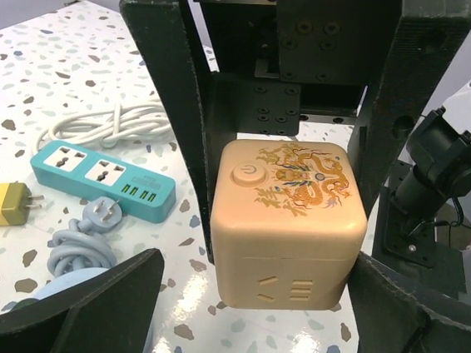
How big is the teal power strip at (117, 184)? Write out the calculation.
True size ≈ 16.3 cm
Edges: (34, 156), (174, 204)
Size in pixels = √((174 − 34)² + (204 − 156)²) = 148 px
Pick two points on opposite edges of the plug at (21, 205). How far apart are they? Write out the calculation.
True size ≈ 4.4 cm
Edges: (21, 182), (21, 224)
Size in pixels = 224 − 182 = 42 px
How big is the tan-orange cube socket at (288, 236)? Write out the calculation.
True size ≈ 7.3 cm
Edges: (287, 308), (290, 141)
Size in pixels = √((290 − 287)² + (308 − 141)²) = 167 px
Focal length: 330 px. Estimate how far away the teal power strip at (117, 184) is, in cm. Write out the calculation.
Depth = focal length × true size ÷ size in pixels = 330 × 16.3 ÷ 148 = 36.3 cm
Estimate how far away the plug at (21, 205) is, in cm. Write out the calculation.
Depth = focal length × true size ÷ size in pixels = 330 × 4.4 ÷ 42 = 34.6 cm
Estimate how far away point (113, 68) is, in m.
0.56
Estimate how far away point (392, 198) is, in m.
0.47
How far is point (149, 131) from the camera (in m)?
0.43
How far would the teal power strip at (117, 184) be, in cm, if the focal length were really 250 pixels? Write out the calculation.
Depth = focal length × true size ÷ size in pixels = 250 × 16.3 ÷ 148 = 27.5 cm
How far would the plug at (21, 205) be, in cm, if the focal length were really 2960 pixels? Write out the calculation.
Depth = focal length × true size ÷ size in pixels = 2960 × 4.4 ÷ 42 = 310.1 cm
